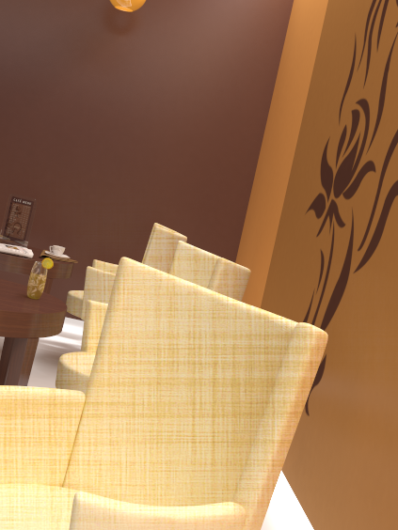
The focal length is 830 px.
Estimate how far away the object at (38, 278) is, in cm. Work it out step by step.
Endpoints: (46, 256), (31, 298)
Physical size ≈ 17.9 cm
Size in the image = √((46 − 31)² + (298 − 256)²) = 45 px
Depth = focal length × physical size / size in the image = 830 × 17.9 / 45 = 330.2 cm
